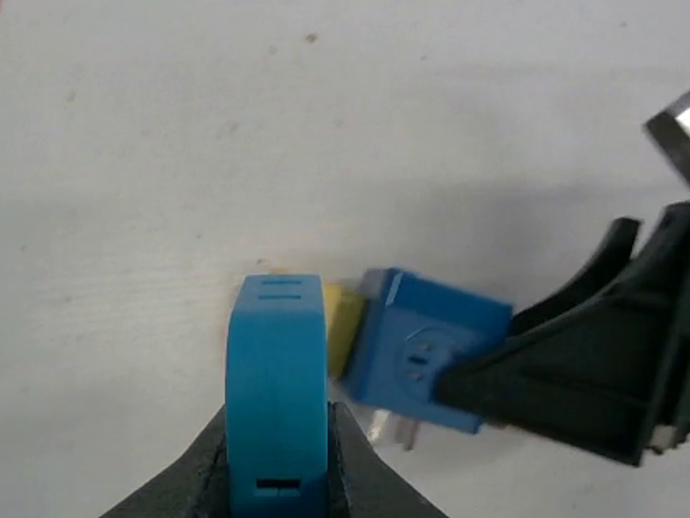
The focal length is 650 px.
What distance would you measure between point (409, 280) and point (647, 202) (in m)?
0.256

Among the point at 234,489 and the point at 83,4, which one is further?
the point at 83,4

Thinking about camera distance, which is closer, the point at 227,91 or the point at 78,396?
the point at 78,396

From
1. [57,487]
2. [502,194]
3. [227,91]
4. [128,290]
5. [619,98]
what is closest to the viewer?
[57,487]

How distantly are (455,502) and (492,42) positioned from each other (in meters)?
0.274

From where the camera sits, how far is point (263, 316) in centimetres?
10.8

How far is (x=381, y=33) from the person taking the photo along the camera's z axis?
37.1 centimetres

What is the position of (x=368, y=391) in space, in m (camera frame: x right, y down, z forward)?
(0.010, 0.056, 0.269)

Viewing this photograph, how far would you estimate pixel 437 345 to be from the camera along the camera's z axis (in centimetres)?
27.0

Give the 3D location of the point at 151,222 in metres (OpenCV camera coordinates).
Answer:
(-0.089, -0.016, 0.294)

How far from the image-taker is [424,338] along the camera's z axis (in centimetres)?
27.0

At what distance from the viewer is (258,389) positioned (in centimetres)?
10.0

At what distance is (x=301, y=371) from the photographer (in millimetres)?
101

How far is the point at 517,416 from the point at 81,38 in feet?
0.827

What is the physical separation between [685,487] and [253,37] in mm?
387

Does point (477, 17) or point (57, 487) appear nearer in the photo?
point (57, 487)

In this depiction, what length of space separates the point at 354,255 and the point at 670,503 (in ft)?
0.890

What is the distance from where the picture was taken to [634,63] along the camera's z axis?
466 mm

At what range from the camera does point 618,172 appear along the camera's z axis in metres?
0.440

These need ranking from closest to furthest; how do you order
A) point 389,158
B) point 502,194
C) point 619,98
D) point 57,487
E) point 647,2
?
point 57,487 → point 389,158 → point 502,194 → point 619,98 → point 647,2

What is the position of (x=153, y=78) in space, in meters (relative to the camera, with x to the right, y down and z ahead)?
(-0.091, -0.085, 0.307)

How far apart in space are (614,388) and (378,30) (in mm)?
232

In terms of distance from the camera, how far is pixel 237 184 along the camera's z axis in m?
0.316
